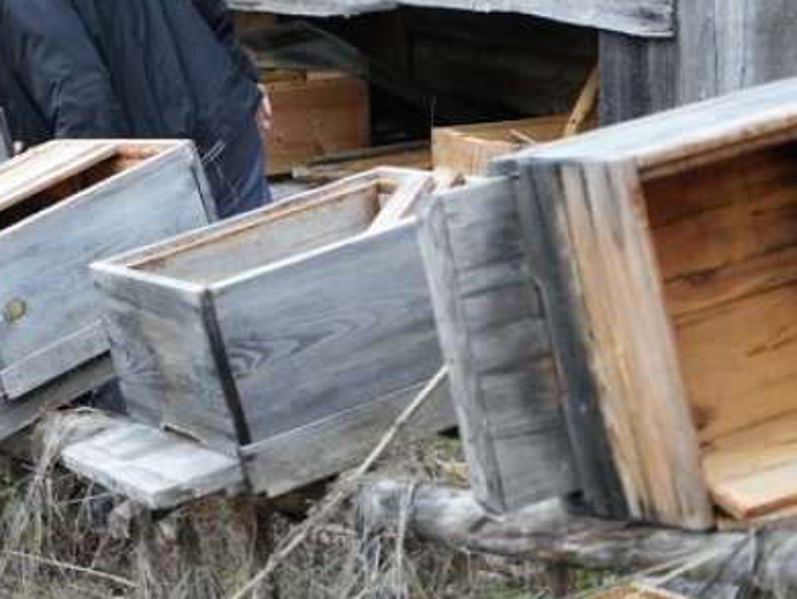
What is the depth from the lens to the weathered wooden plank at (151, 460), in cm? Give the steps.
Edge pixels: (82, 439), (232, 492)
Physical size across the line of sight ≈ 30.3 cm
Size in pixels = √((232 - 82)² + (492 - 439)²) = 159 px
Focal length ≈ 2050 px
Distance = focal length · physical size / size in pixels = 2050 · 30.3 / 159 = 390.7 cm
